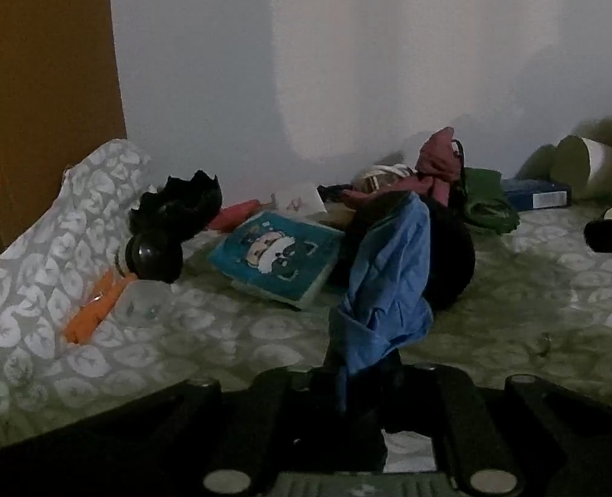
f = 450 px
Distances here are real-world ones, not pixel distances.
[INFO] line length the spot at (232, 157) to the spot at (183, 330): 0.18 m
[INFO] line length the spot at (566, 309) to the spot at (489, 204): 0.10 m
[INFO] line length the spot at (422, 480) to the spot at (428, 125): 0.34 m
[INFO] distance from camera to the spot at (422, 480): 0.06 m
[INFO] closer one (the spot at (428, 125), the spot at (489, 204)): the spot at (489, 204)
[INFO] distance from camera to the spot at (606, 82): 0.33 m
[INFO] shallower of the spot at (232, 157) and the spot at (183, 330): the spot at (183, 330)
